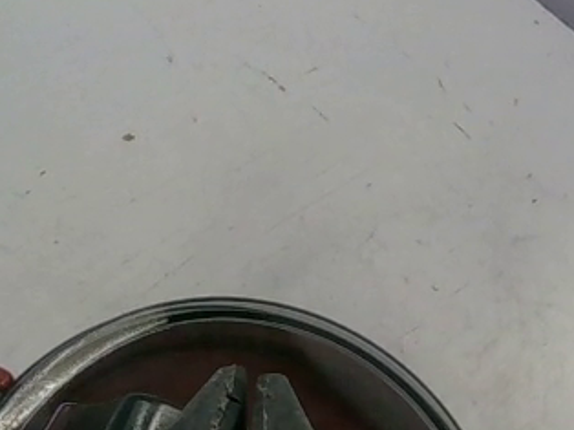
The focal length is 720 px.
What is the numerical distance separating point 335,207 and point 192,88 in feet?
0.386

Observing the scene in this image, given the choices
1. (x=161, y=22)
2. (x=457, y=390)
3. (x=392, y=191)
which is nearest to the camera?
(x=457, y=390)

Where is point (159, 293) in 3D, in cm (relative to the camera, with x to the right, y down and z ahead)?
(-6.6, 4.1, 36.9)

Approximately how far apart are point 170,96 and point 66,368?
292mm

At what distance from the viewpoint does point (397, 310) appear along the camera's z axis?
0.404 meters

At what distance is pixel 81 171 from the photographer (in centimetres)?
40.1

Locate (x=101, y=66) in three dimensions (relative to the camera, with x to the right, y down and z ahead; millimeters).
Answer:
(-114, -89, 451)

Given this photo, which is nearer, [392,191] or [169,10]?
[392,191]

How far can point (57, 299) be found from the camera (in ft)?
1.153

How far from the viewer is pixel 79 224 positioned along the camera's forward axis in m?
0.381

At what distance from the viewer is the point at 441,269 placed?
0.430 m

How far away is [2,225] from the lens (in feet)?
1.205

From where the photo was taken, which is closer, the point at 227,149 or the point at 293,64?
the point at 227,149

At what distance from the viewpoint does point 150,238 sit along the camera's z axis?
387 mm

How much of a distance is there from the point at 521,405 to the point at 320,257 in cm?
13.9

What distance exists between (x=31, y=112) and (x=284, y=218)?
156 mm

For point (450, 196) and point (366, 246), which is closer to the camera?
point (366, 246)

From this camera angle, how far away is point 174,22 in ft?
1.614

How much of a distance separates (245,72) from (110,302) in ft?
0.639

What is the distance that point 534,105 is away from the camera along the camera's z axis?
54.7 cm

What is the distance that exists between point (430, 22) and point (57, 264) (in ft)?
1.153

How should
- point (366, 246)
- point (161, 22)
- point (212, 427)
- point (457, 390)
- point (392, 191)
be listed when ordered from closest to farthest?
point (212, 427), point (457, 390), point (366, 246), point (392, 191), point (161, 22)

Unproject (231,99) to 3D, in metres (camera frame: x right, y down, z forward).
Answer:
(-0.035, -0.071, 0.465)
